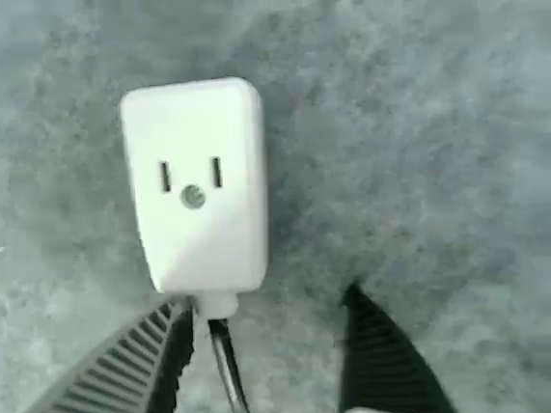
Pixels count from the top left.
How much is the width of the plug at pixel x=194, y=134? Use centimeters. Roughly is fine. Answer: 3 centimeters.
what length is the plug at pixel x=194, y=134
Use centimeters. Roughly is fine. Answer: 6 centimeters.
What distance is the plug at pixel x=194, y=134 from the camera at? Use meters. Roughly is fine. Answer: 0.09 meters.
